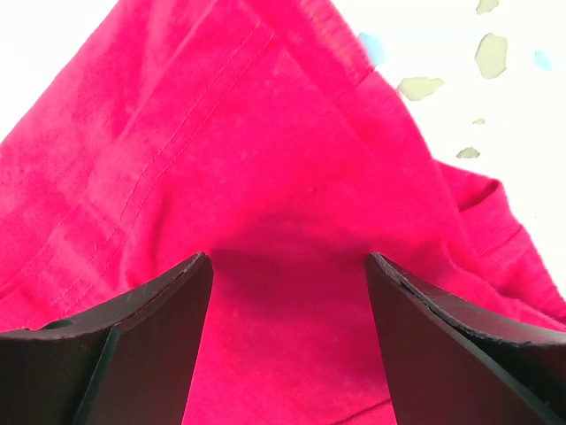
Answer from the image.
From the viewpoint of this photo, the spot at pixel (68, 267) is 162 mm away.
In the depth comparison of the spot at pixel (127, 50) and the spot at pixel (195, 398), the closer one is the spot at pixel (127, 50).
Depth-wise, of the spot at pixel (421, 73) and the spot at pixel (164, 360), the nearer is the spot at pixel (164, 360).
